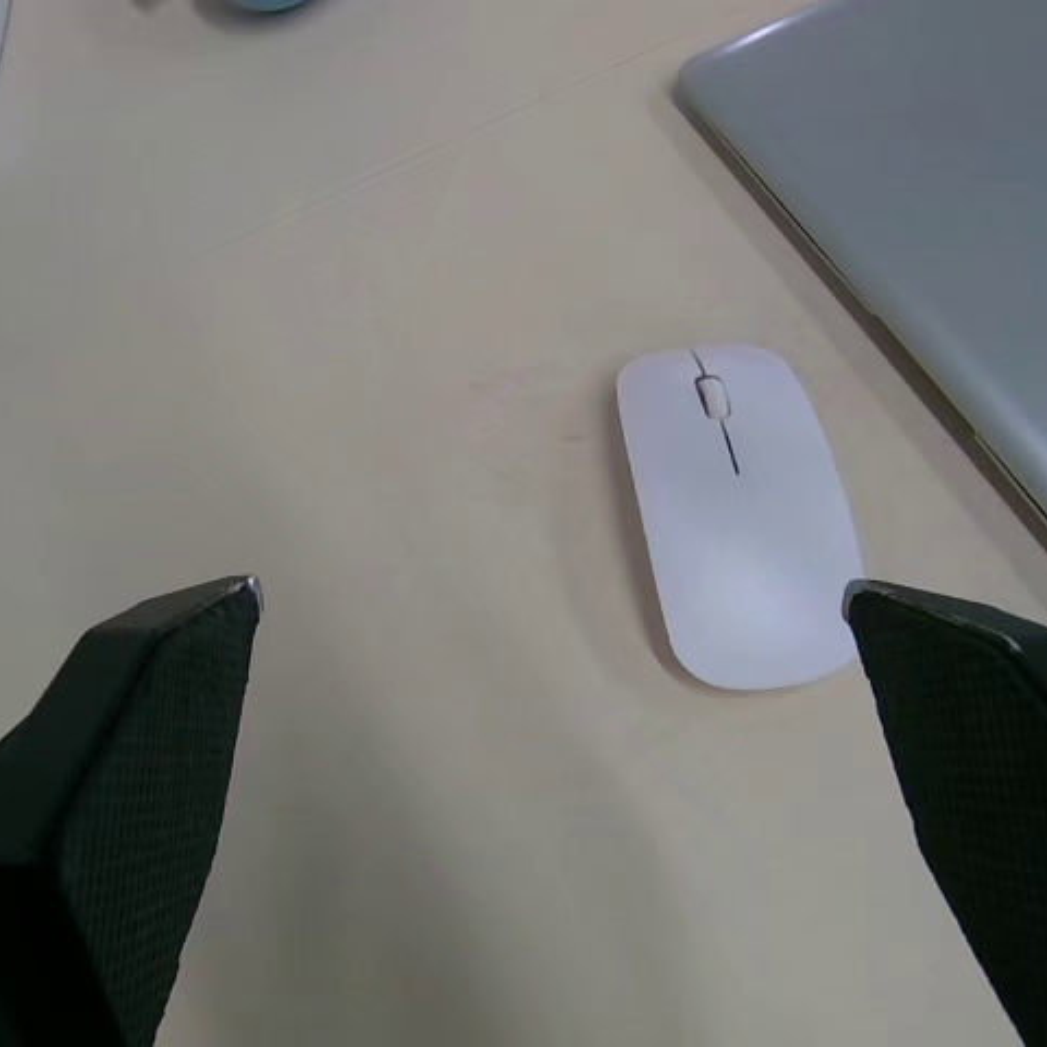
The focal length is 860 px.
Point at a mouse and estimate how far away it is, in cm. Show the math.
Position in the image: (738, 485)
Edges: (647, 536), (845, 493)
Apparent size = √((845 − 647)² + (536 − 493)²) = 203 px
Real size ≈ 5.2 cm
Depth = focal length × real size ÷ apparent size = 860 × 5.2 ÷ 203 = 22.0 cm
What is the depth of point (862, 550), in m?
0.225
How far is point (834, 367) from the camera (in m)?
0.256
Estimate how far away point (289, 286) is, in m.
0.307
